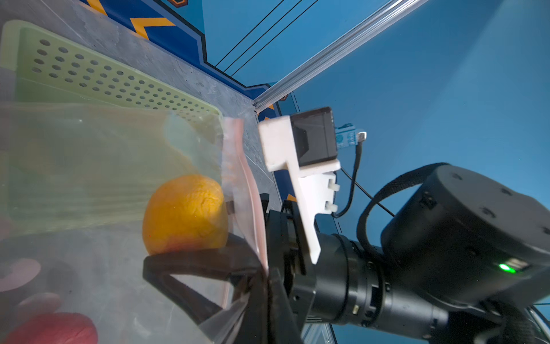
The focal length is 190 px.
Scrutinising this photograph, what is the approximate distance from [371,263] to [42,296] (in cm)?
33.1

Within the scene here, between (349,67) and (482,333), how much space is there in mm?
713

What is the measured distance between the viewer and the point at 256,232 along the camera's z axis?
0.339 ft

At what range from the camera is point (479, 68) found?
50.2 centimetres

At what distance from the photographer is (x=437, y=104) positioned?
1.790 feet

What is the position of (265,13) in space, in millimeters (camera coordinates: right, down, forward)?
(-10, -380, 504)

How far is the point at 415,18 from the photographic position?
0.578 metres

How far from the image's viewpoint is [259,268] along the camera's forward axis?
0.091 metres

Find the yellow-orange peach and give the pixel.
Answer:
(184,214)

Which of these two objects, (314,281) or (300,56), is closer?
(314,281)

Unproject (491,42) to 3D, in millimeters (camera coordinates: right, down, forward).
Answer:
(570, -301, 493)

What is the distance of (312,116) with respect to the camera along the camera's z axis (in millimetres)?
112

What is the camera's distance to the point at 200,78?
55.4 cm

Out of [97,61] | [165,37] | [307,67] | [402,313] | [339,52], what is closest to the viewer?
[402,313]

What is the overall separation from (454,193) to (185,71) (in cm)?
58.1

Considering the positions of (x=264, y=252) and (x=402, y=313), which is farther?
(x=402, y=313)

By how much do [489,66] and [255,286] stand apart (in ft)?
2.500

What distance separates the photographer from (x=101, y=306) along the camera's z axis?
0.787 feet
